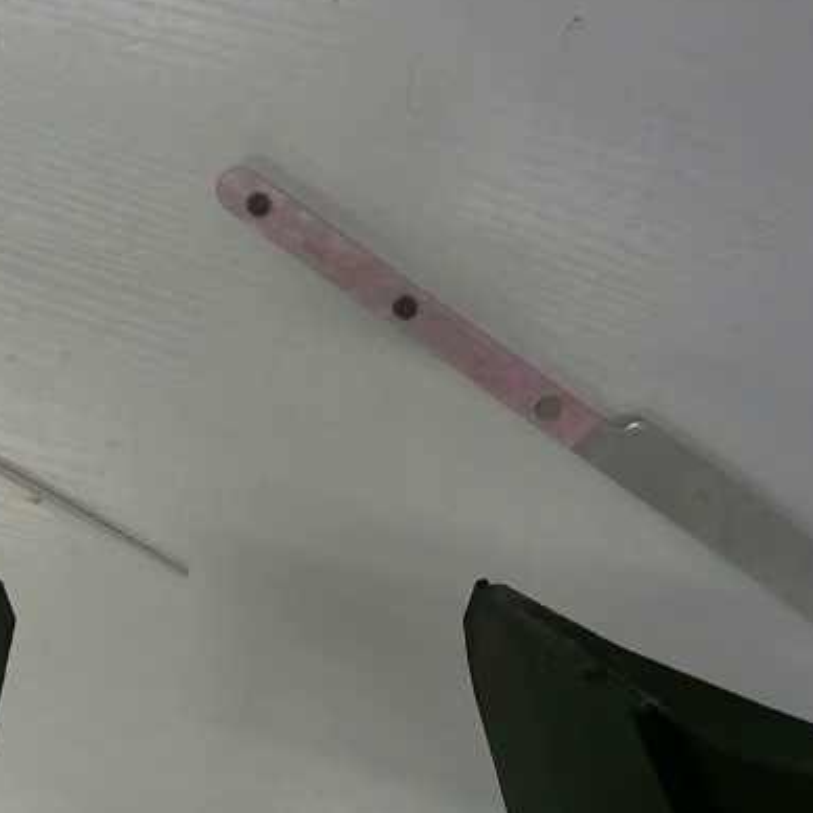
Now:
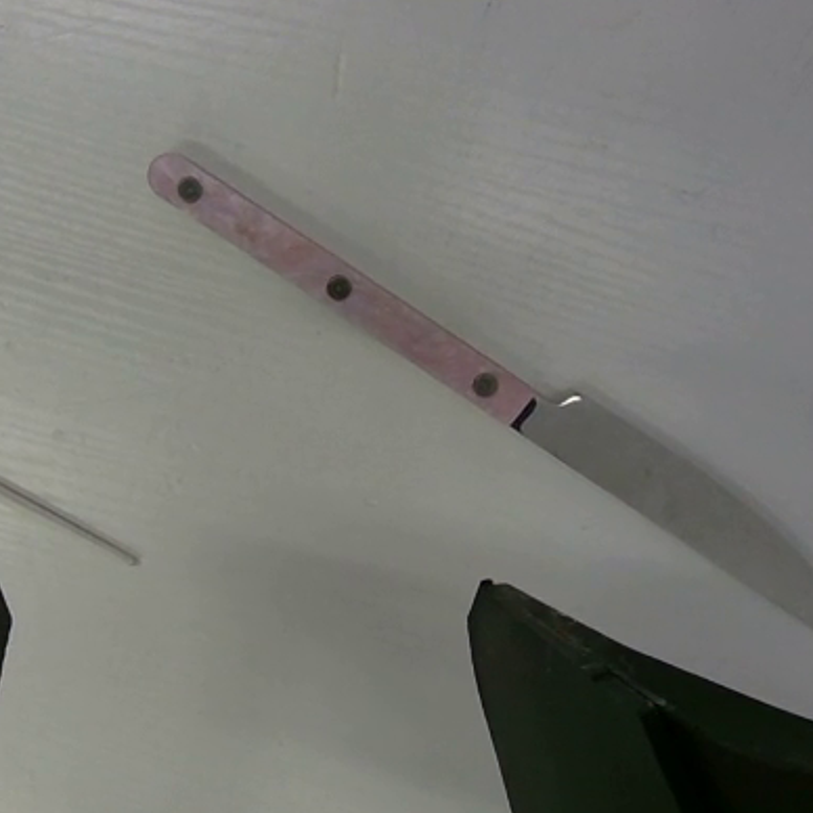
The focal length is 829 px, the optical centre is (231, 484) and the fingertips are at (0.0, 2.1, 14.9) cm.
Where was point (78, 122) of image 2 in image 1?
[146, 133]
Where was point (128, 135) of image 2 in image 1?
[196, 147]
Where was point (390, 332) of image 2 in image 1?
[455, 353]
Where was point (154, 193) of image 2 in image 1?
[221, 207]
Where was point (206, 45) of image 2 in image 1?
[279, 59]
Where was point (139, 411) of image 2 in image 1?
[194, 423]
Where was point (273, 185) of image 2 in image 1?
[341, 202]
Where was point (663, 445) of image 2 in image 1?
[723, 472]
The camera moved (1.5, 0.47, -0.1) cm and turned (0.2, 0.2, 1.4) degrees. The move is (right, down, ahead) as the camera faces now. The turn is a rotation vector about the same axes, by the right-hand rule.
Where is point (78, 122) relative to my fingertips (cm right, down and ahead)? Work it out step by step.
Same point in image 1: (146, 133)
Lens distortion: small
Corrected for the turn = (146, 133) rotated by (-0.2, -0.2, -1.4) degrees = (135, 138)
Parallax in x = 135 − 78 = 57 px
Pixels from centre = 135 − 231 = -96 px
Depth = (focal length × move right − pixels from centre × move ahead) / parallax = (829 × 1.5 − (-96) × (-0.1)) / 57 = (1243.5 − 9.6) / 57 = 1233.9 / 57 = 21.6 cm
Right of the camera = (x − centre x) × depth / focal length = (78 − 231) × 21.6 / 829 = -4.0 cm
Down from the camera = (y − centre y) × depth / focal length = (122 − 484) × 21.6 / 829 = -9.4 cm
From the fingertips = (right, down, depth) − fingertips = (-4.0, -9.4, 21.6) − (0.0, 2.1, 14.9) = (-4.0, -11.5, 6.7) cm
Between the fingers? no
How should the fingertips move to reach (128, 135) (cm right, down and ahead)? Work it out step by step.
Same point in image 1: (196, 147)
Lens distortion: small
Corrected for the turn = (196, 147) rotated by (-0.2, -0.2, -1.4) degrees = (185, 151)
Parallax in x = 185 − 128 = 57 px
Pixels from centre = 185 − 231 = -46 px
Depth = (focal length × move right − pixels from centre × move ahead) / parallax = (829 × 1.5 − (-46) × (-0.1)) / 57 = (1243.5 − 4.6) / 57 = 1238.9 / 57 = 21.7 cm
Right of the camera = (x − centre x) × depth / focal length = (128 − 231) × 21.7 / 829 = -2.7 cm
Down from the camera = (y − centre y) × depth / focal length = (135 − 484) × 21.7 / 829 = -9.1 cm
From the fingertips = (right, down, depth) − fingertips = (-2.7, -9.1, 21.7) − (0.0, 2.1, 14.9) = (-2.7, -11.2, 6.8) cm
Between the fingers? no
